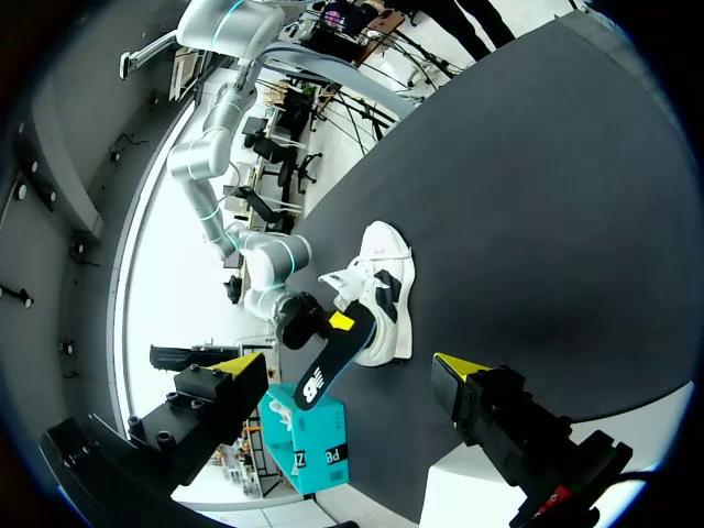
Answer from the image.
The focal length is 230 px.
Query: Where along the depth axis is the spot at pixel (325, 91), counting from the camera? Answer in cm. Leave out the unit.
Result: 112
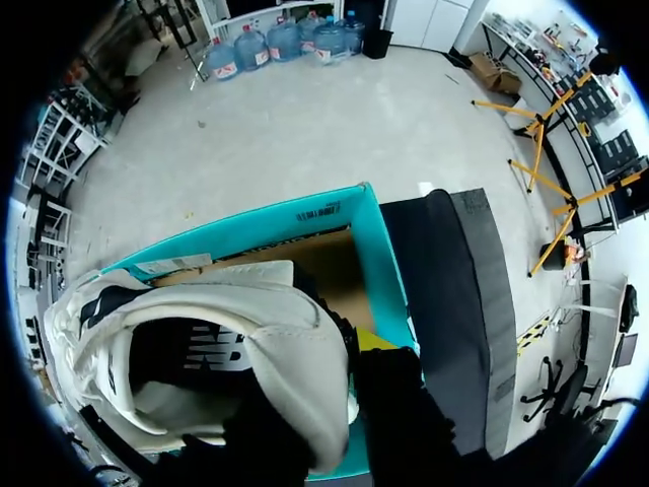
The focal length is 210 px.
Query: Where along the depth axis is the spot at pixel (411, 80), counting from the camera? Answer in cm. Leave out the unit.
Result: 134
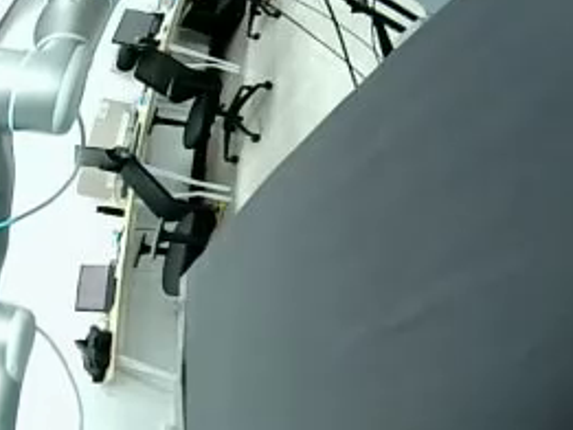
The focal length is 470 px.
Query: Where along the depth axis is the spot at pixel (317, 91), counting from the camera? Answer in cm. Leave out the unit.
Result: 262
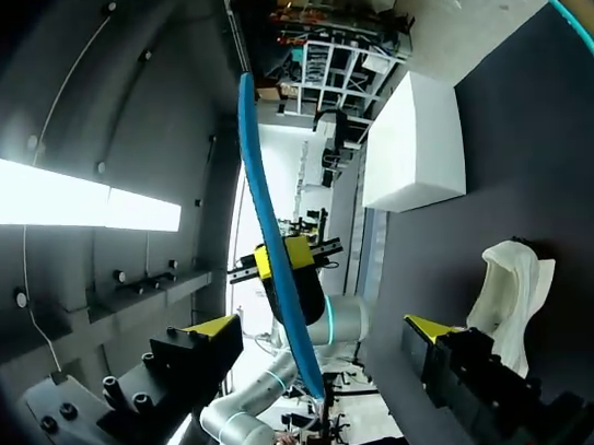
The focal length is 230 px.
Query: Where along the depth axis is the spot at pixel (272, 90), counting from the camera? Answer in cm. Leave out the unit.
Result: 418
